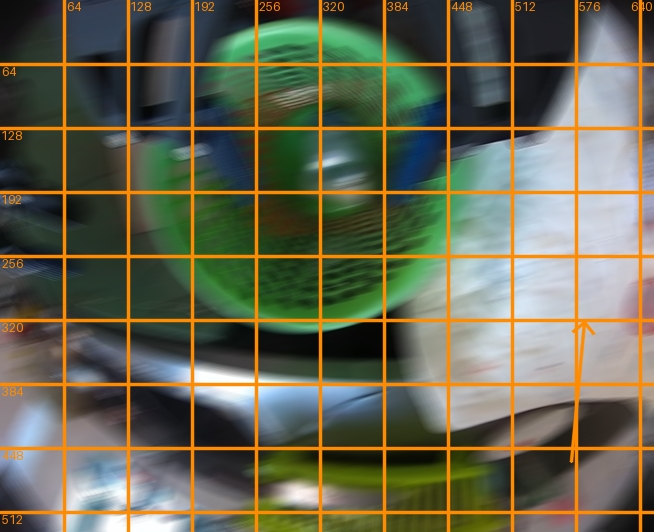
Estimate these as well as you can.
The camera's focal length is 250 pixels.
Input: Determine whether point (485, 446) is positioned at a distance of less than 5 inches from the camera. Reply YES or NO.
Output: NO.
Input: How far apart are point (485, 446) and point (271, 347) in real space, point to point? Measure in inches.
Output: 14.2 inches.
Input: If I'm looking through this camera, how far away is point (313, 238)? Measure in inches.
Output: 14.1 inches.
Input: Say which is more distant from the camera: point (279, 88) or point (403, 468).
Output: Point (403, 468).
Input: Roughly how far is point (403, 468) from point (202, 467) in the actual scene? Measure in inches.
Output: 24.3 inches.
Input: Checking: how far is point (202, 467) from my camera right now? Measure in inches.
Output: 20.0 inches.
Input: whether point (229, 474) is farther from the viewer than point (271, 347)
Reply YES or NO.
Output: YES.
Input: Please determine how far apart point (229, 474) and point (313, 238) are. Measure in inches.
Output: 27.7 inches.
